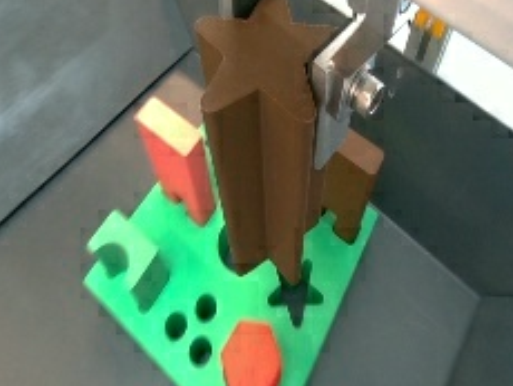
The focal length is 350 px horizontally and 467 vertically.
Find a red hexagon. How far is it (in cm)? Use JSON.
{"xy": [250, 355], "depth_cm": 27.9}
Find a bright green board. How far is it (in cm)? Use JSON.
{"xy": [190, 253], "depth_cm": 37.2}
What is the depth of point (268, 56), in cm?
11.6
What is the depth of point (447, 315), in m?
0.396
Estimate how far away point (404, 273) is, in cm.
41.7
